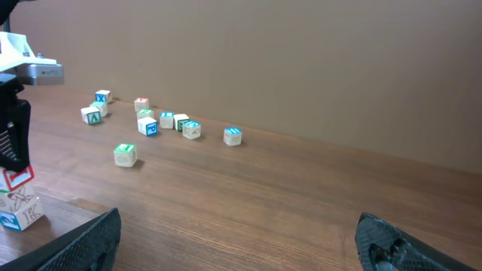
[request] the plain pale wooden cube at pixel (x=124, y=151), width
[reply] around 3.7 cm
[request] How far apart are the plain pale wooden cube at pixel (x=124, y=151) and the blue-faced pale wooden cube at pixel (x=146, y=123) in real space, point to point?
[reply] around 12.9 cm
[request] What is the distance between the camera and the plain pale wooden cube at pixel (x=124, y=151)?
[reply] around 42.4 cm
